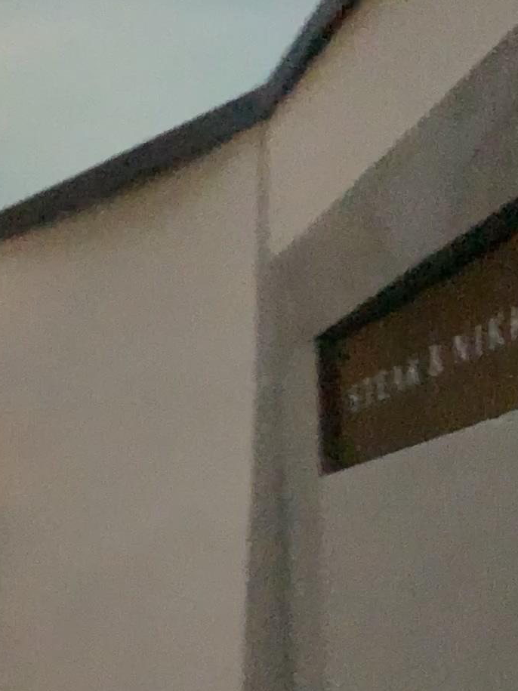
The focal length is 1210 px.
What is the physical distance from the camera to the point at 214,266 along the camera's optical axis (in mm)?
2951

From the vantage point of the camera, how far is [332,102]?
248cm

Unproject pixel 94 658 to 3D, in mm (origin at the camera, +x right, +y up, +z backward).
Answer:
(-416, -792, -3010)

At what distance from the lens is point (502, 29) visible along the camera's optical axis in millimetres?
1787

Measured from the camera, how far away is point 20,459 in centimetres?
343

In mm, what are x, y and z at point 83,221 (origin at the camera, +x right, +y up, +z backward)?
(-487, 342, -3396)

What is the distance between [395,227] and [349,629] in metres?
0.73

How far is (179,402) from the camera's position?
297 cm

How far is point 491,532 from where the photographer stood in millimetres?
1726

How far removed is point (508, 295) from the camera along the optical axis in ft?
6.05

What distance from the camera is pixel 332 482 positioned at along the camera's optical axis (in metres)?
2.36

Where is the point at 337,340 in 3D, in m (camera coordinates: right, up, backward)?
(0.16, 0.01, -2.44)

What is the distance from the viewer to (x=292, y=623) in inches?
101
